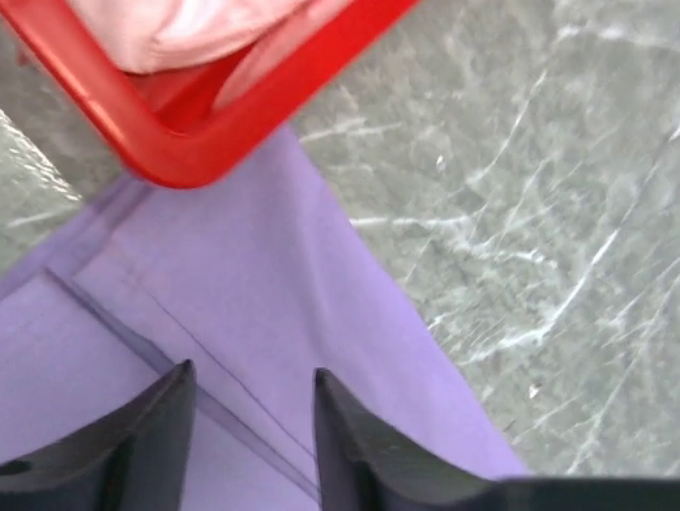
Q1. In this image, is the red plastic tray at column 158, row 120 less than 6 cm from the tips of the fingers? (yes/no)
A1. No

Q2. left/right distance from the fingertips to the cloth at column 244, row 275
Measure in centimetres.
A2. 0.8 cm left

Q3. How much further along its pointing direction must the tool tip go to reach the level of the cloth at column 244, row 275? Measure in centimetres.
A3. 8.3 cm

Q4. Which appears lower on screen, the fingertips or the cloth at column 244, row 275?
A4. The fingertips

